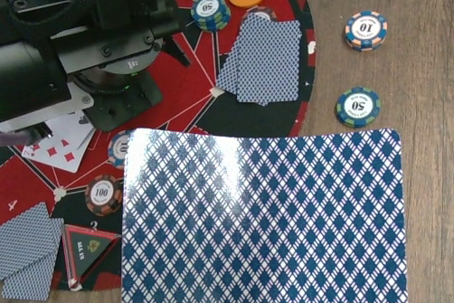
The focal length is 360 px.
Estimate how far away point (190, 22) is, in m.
0.41
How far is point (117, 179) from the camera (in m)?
0.36
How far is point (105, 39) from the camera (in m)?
0.21
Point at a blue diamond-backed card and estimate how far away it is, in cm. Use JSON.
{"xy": [266, 298], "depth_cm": 7.4}
